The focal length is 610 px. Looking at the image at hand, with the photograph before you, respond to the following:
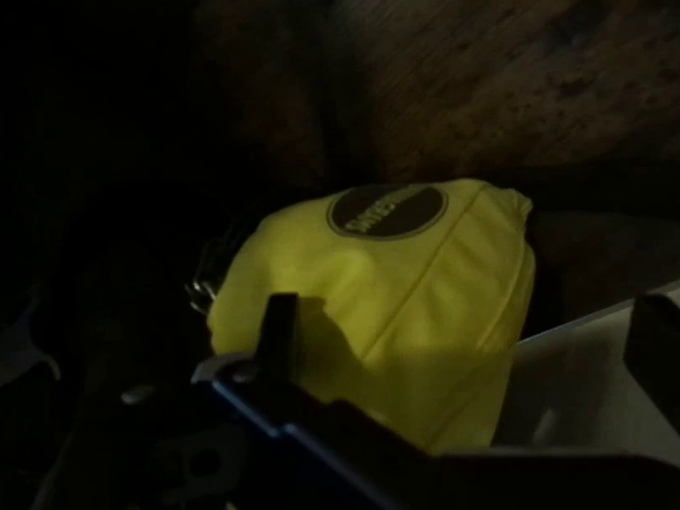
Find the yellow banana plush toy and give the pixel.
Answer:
[391,308]

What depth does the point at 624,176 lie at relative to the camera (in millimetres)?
226

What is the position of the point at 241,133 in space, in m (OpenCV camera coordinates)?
(-0.042, -0.052, 0.262)

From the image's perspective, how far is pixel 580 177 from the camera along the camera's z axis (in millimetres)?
232

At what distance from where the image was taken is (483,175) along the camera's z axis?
0.24 meters

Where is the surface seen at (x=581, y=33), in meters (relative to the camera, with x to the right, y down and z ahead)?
(0.080, -0.074, 0.202)

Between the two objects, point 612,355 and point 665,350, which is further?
point 612,355

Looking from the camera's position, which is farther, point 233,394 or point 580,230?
point 580,230

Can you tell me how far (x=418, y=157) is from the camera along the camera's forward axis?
0.25 metres

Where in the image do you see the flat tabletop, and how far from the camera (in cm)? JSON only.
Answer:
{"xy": [524, 75], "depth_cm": 21.6}

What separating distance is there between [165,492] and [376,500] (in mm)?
49

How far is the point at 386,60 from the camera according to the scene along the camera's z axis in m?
0.23

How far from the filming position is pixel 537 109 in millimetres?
221

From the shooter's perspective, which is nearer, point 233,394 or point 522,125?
point 233,394

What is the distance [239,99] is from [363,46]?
0.06m

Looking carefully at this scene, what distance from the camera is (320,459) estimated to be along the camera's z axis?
3.39 inches

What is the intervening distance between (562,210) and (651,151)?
38 millimetres

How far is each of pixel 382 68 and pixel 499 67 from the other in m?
0.04

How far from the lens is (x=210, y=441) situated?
0.11 m
